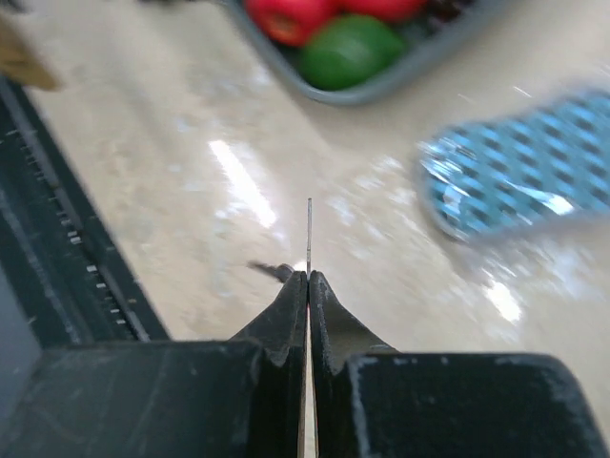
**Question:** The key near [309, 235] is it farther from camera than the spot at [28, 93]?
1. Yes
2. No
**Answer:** 2

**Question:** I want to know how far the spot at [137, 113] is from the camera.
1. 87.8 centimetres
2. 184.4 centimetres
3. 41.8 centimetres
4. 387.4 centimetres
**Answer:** 3

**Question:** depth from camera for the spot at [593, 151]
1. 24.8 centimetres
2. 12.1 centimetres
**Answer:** 1

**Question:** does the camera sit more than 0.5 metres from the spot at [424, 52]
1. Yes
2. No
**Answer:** 2

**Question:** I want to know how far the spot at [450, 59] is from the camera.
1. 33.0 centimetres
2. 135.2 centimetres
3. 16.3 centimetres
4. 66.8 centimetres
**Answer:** 1

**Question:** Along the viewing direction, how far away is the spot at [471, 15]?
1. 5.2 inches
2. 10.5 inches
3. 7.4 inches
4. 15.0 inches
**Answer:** 2

